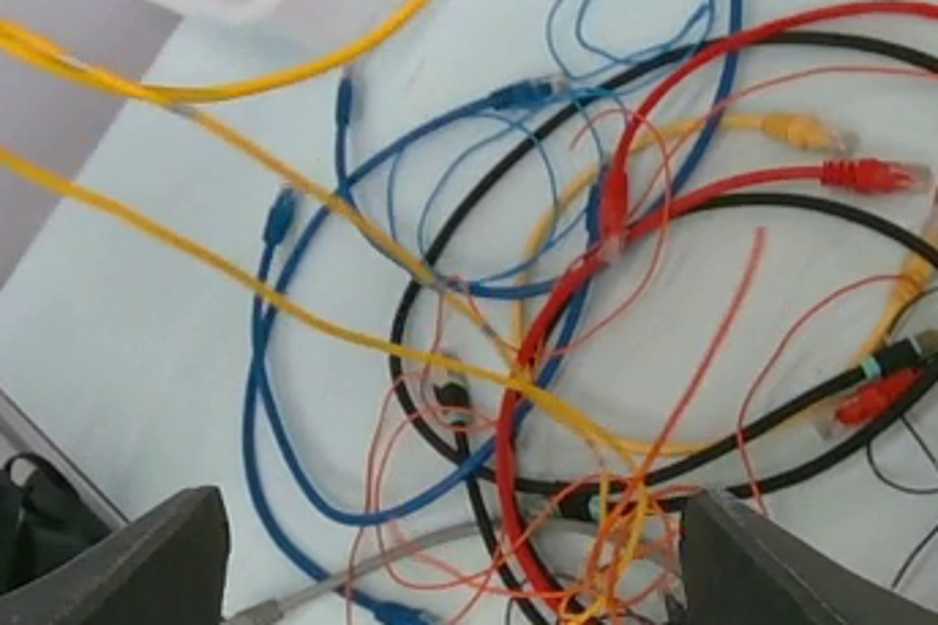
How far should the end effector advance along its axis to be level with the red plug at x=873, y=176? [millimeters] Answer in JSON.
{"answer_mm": 273}
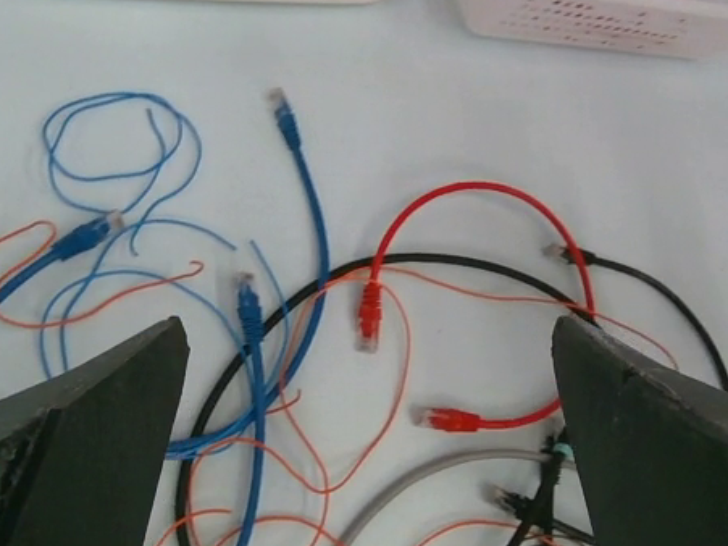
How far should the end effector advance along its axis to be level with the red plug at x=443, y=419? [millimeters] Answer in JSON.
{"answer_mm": 96}
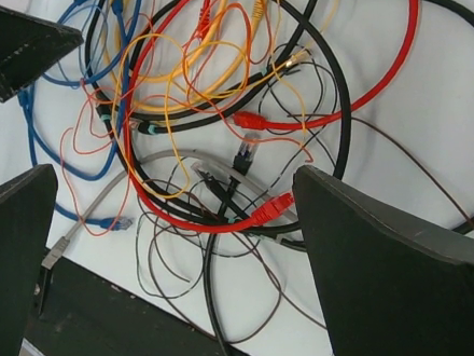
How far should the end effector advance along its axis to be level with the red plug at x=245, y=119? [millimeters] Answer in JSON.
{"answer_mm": 152}
